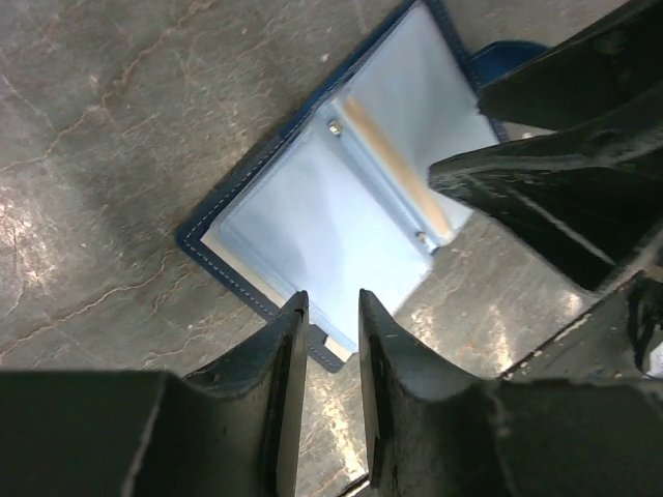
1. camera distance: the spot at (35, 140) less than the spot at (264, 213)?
Yes
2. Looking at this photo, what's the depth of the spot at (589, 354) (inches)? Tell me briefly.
That's 13 inches.
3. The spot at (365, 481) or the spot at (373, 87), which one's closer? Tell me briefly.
The spot at (373, 87), it seems.
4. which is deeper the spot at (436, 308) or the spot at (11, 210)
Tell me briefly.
Farther: the spot at (436, 308)
